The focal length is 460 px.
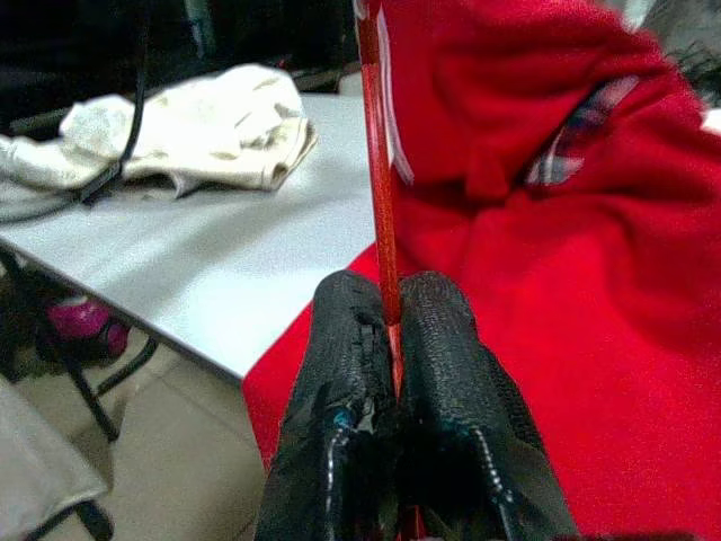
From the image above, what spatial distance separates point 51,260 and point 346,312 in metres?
0.458

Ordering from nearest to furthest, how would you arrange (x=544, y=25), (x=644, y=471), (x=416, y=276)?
(x=416, y=276), (x=644, y=471), (x=544, y=25)

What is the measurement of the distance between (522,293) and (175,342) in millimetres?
223

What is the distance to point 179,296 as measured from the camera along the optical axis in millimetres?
350

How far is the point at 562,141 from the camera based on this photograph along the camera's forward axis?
0.966 ft

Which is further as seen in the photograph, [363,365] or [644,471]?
[644,471]

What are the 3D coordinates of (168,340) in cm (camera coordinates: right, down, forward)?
(-13.3, 5.3, 31.4)

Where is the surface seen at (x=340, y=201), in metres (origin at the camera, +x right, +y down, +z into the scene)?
(-0.023, -0.064, 0.472)

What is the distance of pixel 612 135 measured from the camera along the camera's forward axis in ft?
0.891

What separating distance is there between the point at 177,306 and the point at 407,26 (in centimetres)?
25.2

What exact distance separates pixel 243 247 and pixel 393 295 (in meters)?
0.341

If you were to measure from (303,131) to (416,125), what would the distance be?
35.0 cm

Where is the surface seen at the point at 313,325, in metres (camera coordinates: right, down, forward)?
(-0.008, 0.010, 0.076)

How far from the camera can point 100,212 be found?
51.6 cm

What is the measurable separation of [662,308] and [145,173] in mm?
520

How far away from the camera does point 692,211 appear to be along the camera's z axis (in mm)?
226

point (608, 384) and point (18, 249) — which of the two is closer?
point (608, 384)

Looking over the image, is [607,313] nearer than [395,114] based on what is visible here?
Yes

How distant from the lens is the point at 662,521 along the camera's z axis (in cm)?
16.6

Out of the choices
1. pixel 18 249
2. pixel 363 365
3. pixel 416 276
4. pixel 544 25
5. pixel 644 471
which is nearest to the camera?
pixel 363 365

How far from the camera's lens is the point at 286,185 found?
1.747ft

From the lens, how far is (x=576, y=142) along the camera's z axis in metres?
0.291

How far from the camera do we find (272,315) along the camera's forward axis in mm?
320
